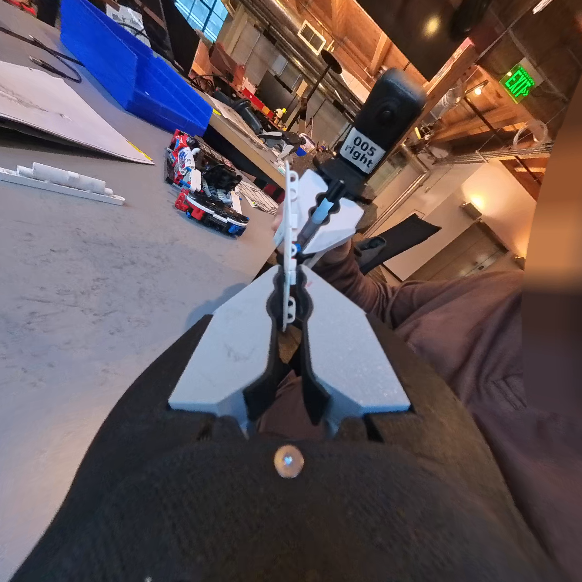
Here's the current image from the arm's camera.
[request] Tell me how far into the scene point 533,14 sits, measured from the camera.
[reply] Approximately 2541 millimeters
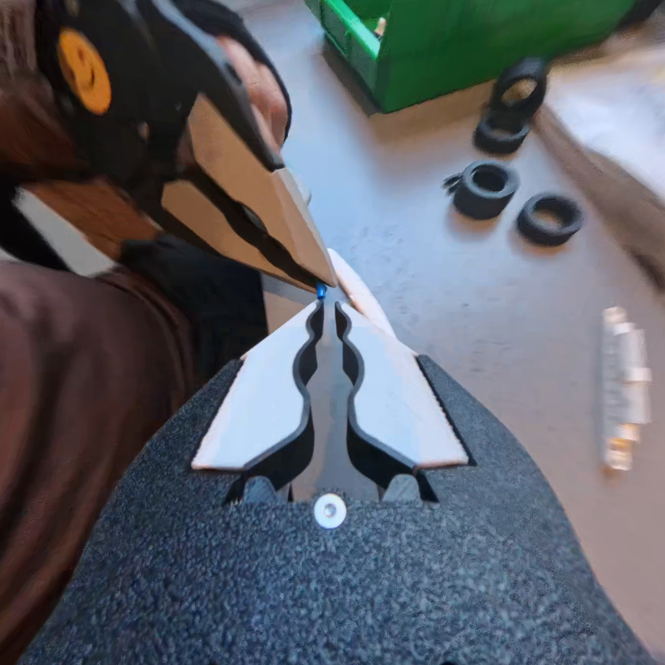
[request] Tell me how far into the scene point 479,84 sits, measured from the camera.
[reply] Approximately 297 millimeters
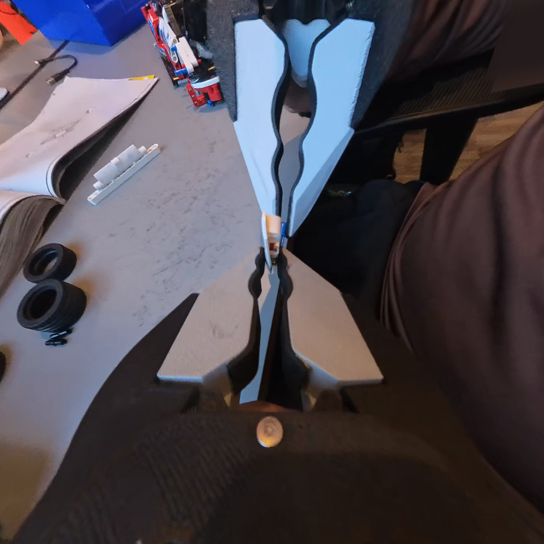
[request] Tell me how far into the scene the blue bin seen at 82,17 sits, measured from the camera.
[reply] Approximately 427 millimeters
